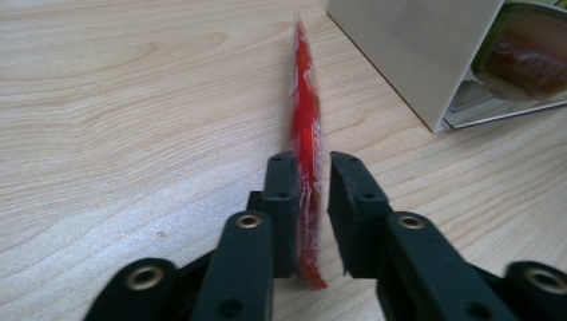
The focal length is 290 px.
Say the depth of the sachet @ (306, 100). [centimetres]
It's roughly 13.2 centimetres from the lens.

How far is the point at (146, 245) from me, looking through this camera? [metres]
0.115 metres.

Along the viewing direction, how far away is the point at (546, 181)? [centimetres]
Maybe 16.6 centimetres.

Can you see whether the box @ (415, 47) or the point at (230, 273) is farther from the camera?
My answer is the box @ (415, 47).

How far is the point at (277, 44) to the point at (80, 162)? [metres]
0.133 metres

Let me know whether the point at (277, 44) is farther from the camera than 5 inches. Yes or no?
yes

